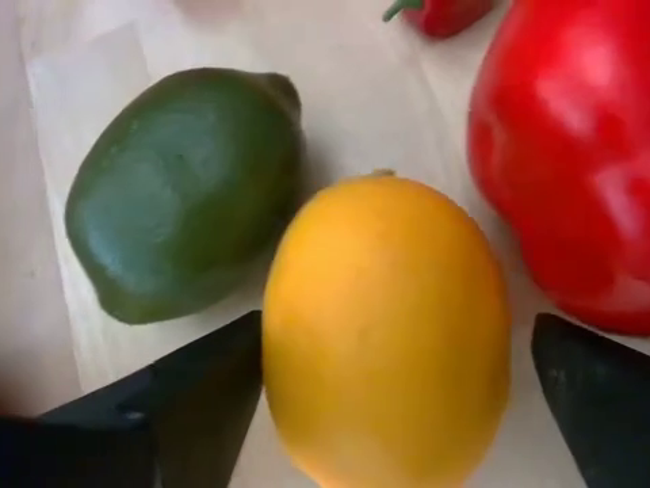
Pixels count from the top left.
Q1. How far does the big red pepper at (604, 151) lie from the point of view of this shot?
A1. 6.3 centimeters

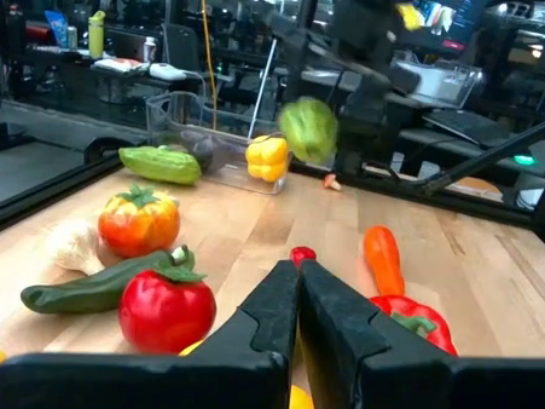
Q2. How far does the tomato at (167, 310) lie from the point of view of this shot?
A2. 27.6 centimeters

